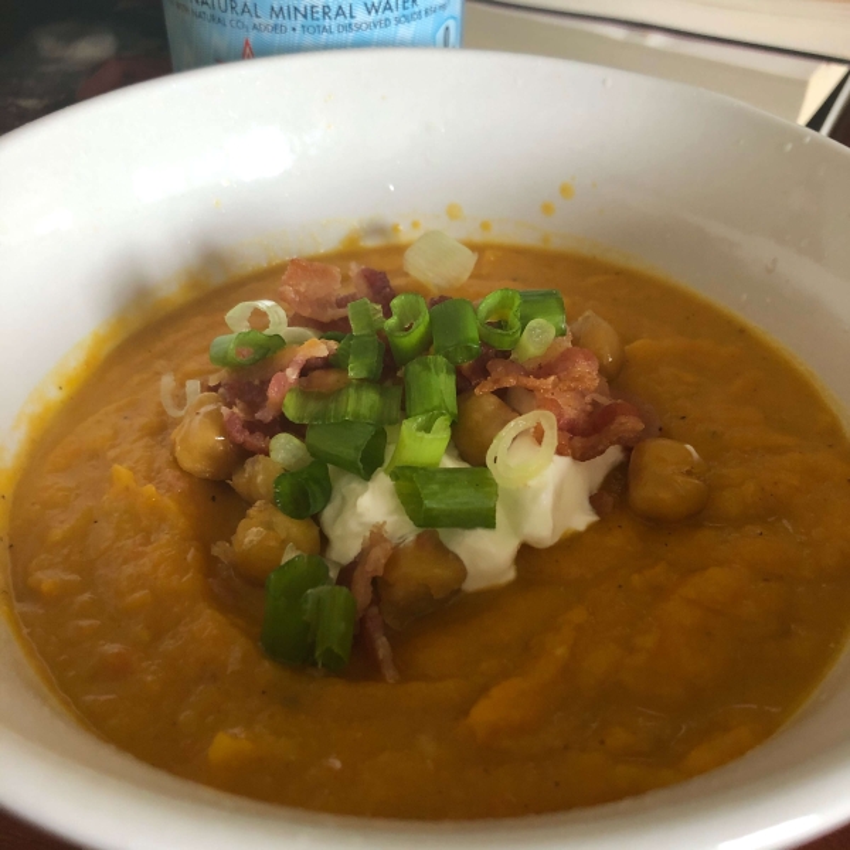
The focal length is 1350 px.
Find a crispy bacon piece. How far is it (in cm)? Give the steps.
Pixel: (573, 400)
Edges: (489, 360), (639, 439)
Apparent size = sqrt((639 - 489)^2 + (439 - 360)^2) = 170 px
True size: about 2.4 cm
Depth = focal length * true size / apparent size = 1350 * 2.4 / 170 = 19.1 cm
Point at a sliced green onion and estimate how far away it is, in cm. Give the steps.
Pixel: (344, 404)
Edges: (284, 407), (400, 403)
Apparent size = sqrt((400 - 284)^2 + (407 - 403)^2) = 116 px
True size: about 1.6 cm
Depth = focal length * true size / apparent size = 1350 * 1.6 / 116 = 18.6 cm
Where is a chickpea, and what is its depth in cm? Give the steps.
Pixel: (418, 580)
Edges: (384, 618), (446, 548)
Apparent size = sqrt((446 - 384)^2 + (618 - 548)^2) = 94 px
True size: about 1.2 cm
Depth = focal length * true size / apparent size = 1350 * 1.2 / 94 = 17.2 cm
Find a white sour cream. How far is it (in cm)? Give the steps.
Pixel: (475, 546)
Edges: (322, 529), (588, 506)
Apparent size = sqrt((588 - 322)^2 + (529 - 506)^2) = 267 px
True size: about 3.5 cm
Depth = focal length * true size / apparent size = 1350 * 3.5 / 267 = 17.7 cm
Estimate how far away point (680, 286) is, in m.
0.22
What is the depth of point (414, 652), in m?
0.17
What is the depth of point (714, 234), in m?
0.22
